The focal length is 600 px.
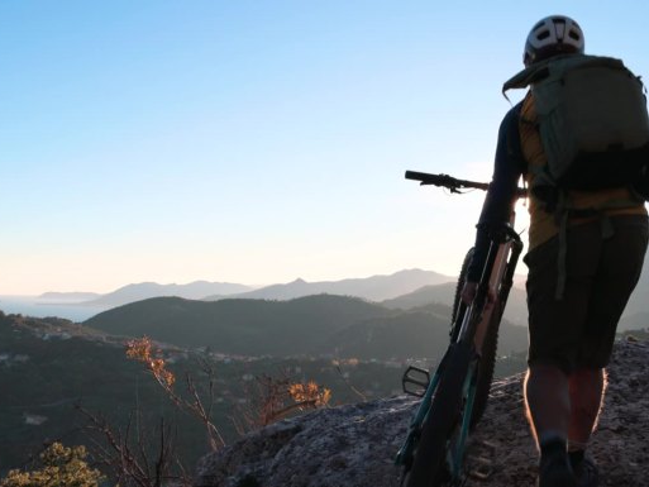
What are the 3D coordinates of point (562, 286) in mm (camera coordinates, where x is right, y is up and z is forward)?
(984, -178, 2475)

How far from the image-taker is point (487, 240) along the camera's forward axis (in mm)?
2839

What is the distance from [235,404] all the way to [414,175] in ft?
28.8

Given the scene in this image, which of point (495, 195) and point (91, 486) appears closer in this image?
point (495, 195)

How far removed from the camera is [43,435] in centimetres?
6492

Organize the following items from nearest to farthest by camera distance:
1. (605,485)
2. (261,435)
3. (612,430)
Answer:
(605,485) < (612,430) < (261,435)

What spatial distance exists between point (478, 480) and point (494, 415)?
1.04 metres

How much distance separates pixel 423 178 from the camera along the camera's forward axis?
3691 millimetres

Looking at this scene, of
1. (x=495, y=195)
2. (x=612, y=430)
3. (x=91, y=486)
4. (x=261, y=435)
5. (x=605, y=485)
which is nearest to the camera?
(x=495, y=195)

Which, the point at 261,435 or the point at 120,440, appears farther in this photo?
the point at 120,440

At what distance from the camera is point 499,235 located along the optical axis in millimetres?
2817

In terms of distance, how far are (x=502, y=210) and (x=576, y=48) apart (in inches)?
34.5

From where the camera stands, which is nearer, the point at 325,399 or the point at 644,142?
the point at 644,142

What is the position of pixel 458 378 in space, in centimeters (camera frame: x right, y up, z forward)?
(59, -59, 263)

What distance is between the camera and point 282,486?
14.2 feet

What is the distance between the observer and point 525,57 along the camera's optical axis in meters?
3.05

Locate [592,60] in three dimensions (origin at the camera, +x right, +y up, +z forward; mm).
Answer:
(1125, 769, 2508)

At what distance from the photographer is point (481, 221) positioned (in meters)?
2.85

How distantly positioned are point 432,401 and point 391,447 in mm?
1713

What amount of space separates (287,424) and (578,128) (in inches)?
155

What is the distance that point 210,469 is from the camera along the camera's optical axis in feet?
17.9

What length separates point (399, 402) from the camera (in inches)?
219

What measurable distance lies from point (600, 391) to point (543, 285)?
73cm
